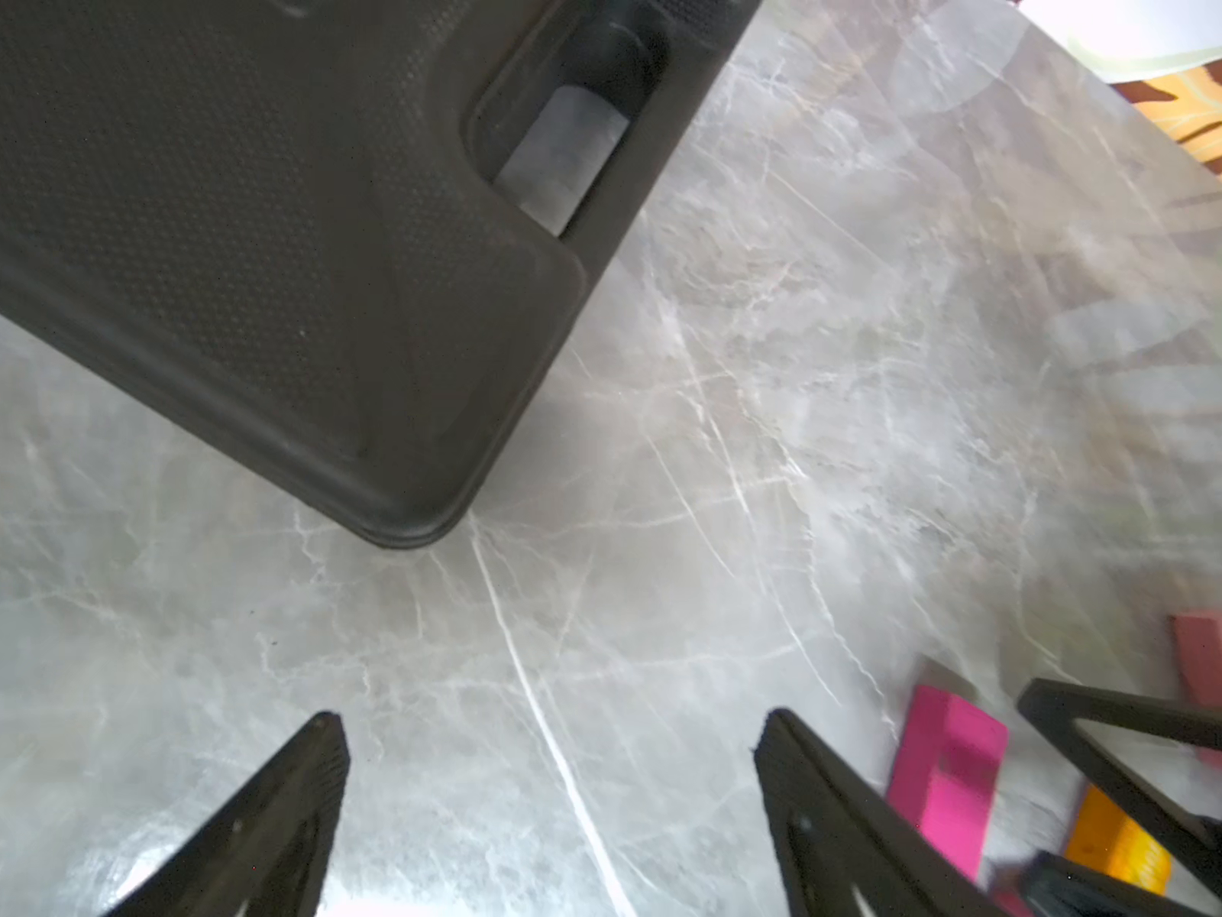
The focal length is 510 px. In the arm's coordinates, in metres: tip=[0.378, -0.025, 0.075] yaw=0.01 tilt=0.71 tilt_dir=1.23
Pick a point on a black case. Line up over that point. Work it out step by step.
Black case: at (217, 237)
Where the gripper would land: (492, 674)
Offset right in the picture ≈ -0.062 m
Offset up in the picture ≈ 0.083 m
Picture right, in the arm's axes = (cos(yaw), sin(yaw)) = (cos(0.01), sin(0.01)) = (1.000, 0.010)
Picture up, in the arm's axes = (-sin(yaw), cos(yaw)) = (-0.010, 1.000)
Move = offset right × picture right + offset up × picture up = -0.062 × (1.000, 0.010) + 0.083 × (-0.010, 1.000) = (-0.063, 0.082) m
New position = tip + move = (0.378, -0.025) + (-0.063, 0.082) = (0.315, 0.057) m
Distance to move = √((-0.063)² + 0.082²) = 0.103 m
Lined up before the move (within 0.02 m)? 0.103 ≥ 0.02, so no
